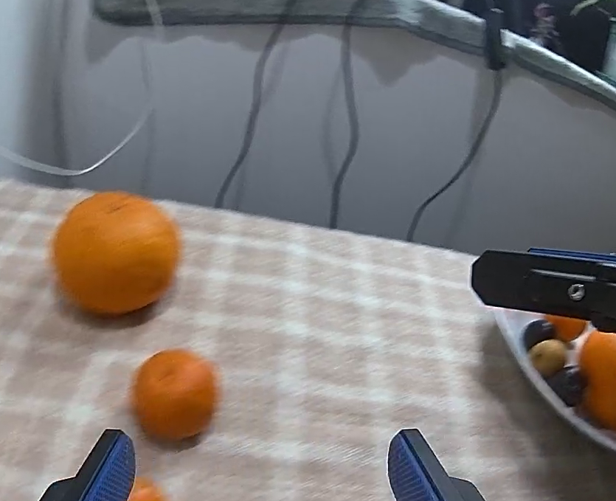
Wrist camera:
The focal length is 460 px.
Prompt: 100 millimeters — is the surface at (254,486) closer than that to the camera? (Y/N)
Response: N

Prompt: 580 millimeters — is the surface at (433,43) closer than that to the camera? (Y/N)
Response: Y

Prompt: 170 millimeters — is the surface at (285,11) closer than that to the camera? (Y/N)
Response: N

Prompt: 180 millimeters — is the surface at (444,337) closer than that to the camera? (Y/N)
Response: N

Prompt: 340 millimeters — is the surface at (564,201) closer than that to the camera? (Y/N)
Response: N

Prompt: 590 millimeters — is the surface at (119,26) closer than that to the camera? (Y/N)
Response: Y

